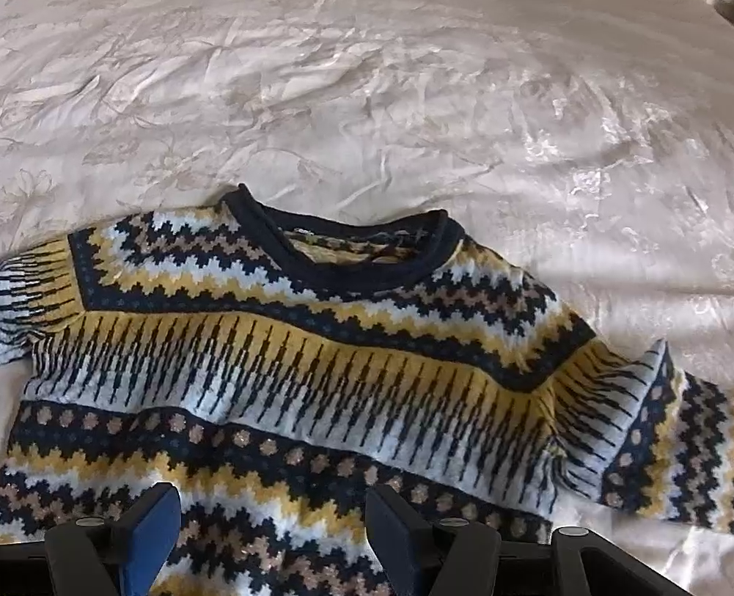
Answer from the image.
What's the distance from my viewpoint to point <485, 319>, in metres? Answer: Somewhere near 0.400 m.
How far apart, point to point, are point <84, 45> and point <485, 319>, in metres? Answer: They're about 0.644 m apart.
Tell me the distance from the viewpoint to point <641, 351>. Answer in metres. Answer: Point <641, 351> sits about 0.409 m away.
What's nearer the camera in this picture, point <84, 45> or point <650, 284>? Answer: I'd say point <650, 284>.
Tell me if point <40, 425> is beyond 0.6 m from the camera. Answer: no
